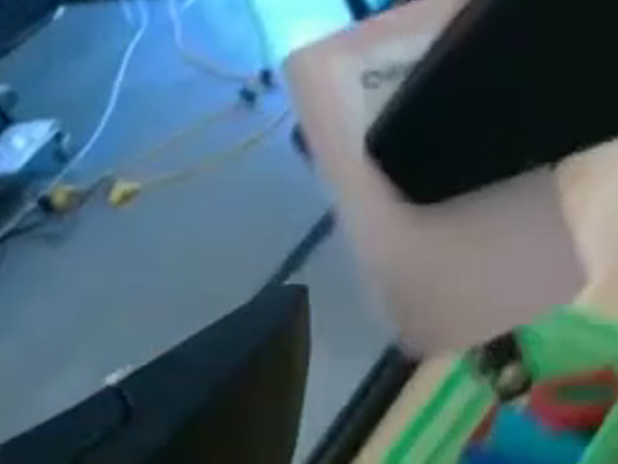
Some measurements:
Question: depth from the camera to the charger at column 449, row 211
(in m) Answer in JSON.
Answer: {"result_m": 0.107}

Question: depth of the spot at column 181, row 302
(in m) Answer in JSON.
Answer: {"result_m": 2.436}

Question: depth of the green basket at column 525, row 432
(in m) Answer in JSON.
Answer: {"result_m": 0.484}

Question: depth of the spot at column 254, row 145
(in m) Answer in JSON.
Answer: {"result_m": 2.966}

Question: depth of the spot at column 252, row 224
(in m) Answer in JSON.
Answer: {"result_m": 2.583}

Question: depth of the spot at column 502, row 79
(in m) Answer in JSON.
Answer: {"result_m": 0.095}

